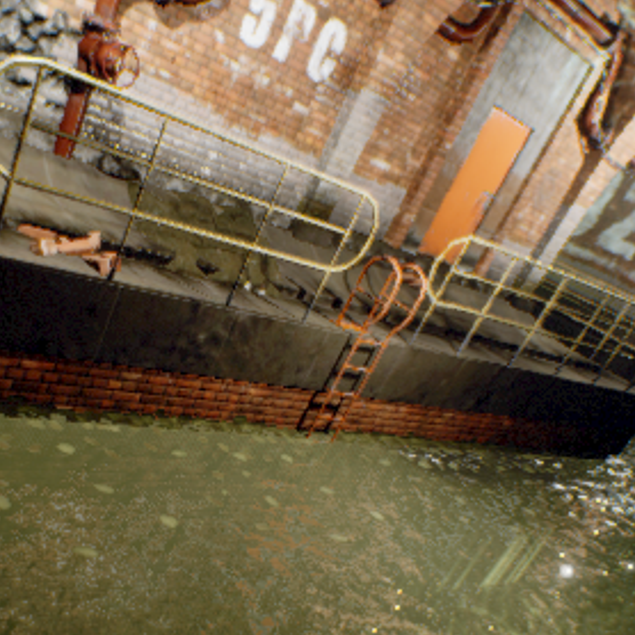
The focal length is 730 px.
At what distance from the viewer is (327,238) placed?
9942 millimetres

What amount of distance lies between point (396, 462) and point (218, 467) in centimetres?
302

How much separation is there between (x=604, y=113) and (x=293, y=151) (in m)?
5.94

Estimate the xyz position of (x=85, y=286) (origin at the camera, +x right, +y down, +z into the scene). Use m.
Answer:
(-1.81, -0.22, 5.59)

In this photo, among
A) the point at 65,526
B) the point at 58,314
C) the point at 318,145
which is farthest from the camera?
the point at 318,145

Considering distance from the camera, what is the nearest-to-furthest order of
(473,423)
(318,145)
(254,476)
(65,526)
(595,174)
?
(65,526) → (254,476) → (318,145) → (473,423) → (595,174)

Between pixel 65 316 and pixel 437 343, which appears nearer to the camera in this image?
pixel 65 316

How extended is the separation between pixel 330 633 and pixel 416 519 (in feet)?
7.01

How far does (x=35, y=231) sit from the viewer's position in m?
5.94

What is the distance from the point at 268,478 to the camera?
324 inches

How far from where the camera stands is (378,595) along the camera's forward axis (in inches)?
447

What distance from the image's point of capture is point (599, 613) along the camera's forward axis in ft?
55.8

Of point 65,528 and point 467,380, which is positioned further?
point 467,380

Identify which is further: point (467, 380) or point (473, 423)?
point (473, 423)

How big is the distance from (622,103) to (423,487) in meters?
6.58

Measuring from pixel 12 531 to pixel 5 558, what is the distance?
1.10ft

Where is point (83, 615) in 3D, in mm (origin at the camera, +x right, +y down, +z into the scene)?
(-2556, 3265, 7300)

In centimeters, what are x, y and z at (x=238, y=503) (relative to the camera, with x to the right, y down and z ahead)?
(-91, 215, 810)

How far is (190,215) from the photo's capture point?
808 cm

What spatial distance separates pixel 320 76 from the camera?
9139 millimetres

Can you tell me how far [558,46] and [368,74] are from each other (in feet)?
11.3

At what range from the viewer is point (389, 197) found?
10.8 metres

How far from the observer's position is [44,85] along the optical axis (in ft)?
23.2
